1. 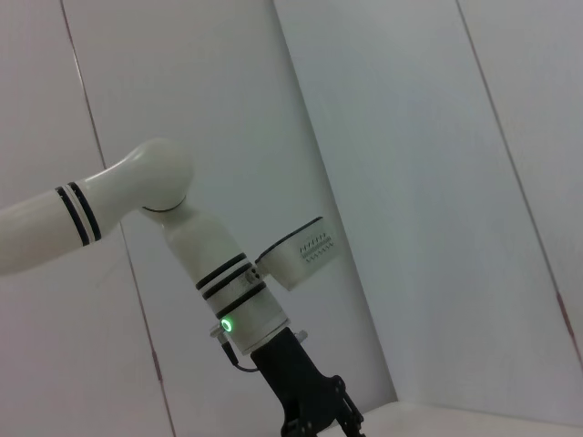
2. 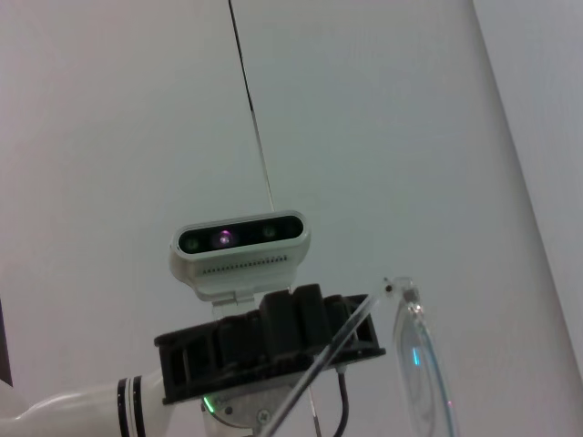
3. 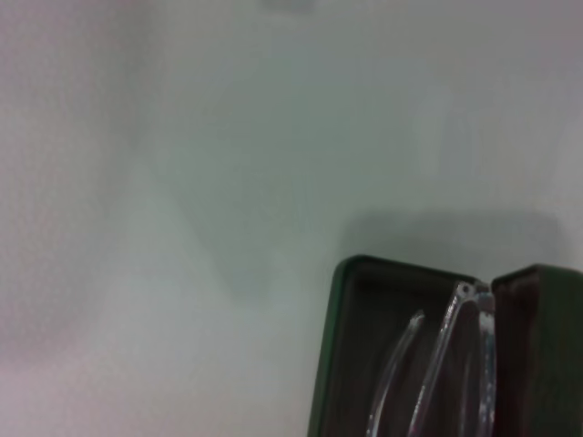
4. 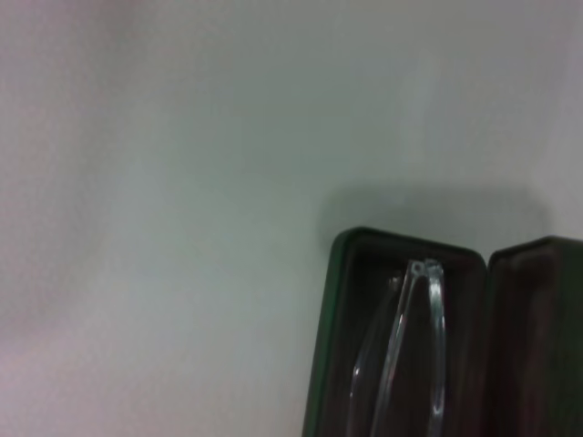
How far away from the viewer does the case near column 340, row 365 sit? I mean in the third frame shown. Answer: I'd estimate 23.0 cm.
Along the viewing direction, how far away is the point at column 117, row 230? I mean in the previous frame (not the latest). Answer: Close to 22.8 cm.
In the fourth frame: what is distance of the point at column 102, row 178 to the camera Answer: It's 21.9 cm away.
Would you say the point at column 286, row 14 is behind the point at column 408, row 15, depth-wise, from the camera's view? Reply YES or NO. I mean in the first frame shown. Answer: YES
